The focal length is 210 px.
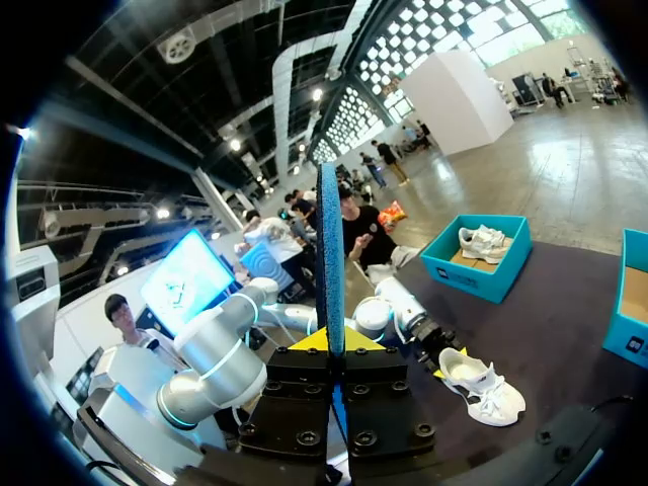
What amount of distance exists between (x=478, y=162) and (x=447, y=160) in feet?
5.299

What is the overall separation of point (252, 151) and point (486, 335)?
27.343 ft

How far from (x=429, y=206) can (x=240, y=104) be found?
18.605 feet

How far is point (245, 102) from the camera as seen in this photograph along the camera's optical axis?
4.669 metres

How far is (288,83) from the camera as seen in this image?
449.6 cm

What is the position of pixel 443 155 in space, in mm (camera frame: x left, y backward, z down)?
(-3331, -5677, -2950)

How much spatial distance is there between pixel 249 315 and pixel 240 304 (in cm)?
3.8

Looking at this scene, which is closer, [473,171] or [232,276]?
[232,276]

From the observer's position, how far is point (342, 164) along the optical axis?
692.9 cm

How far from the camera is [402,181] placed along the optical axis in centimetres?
594.6

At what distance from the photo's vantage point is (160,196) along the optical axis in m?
4.596

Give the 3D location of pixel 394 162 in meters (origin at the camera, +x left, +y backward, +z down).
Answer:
(-1.605, -5.616, -2.476)

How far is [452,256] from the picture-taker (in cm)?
88.5

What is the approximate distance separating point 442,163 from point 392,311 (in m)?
5.753

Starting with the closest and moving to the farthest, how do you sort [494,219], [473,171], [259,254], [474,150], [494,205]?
[494,219]
[494,205]
[259,254]
[473,171]
[474,150]

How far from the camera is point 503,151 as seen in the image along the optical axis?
3.132m

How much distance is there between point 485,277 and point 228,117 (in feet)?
22.450

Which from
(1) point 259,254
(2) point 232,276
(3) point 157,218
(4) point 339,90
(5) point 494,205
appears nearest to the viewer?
(2) point 232,276

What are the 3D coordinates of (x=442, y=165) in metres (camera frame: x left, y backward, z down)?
(-2.807, -4.925, -2.238)

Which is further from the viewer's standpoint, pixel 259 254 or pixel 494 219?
pixel 259 254

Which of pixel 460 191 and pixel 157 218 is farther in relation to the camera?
pixel 157 218

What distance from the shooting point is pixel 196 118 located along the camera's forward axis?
3.869 meters

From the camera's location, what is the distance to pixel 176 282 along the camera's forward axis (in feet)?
5.374
